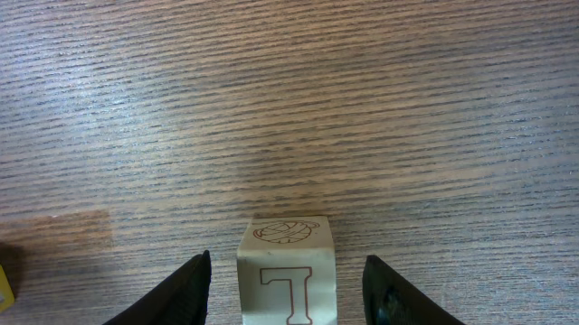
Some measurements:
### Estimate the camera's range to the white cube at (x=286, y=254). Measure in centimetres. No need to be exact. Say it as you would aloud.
nine centimetres

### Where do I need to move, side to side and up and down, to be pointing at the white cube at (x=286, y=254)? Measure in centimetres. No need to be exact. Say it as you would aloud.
right by zero centimetres, then up by one centimetre

